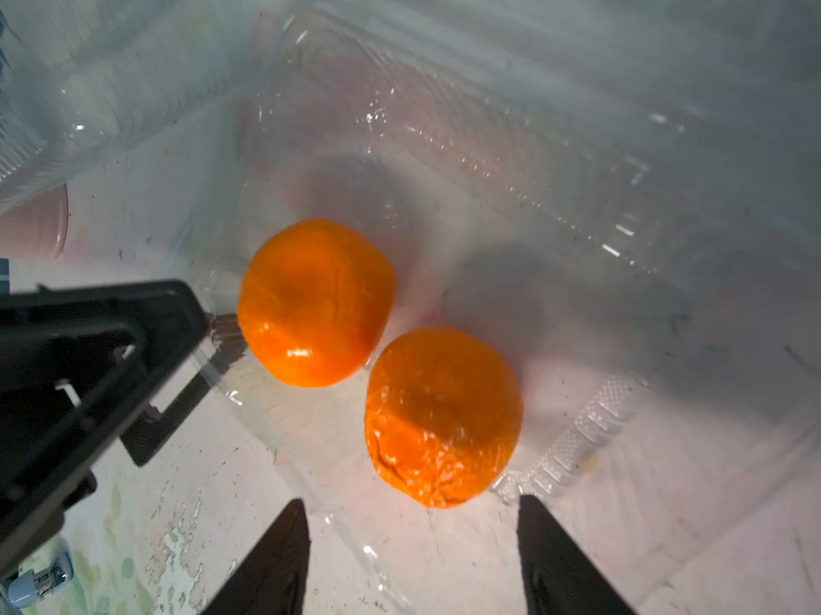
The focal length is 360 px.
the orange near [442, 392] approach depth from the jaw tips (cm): 2.5
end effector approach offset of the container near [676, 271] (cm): 4.7
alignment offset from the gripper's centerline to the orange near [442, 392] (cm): 1.2 right, then 1.7 up
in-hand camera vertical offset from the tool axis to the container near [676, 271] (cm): 4.6 up
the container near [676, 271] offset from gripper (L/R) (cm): 8.8 right
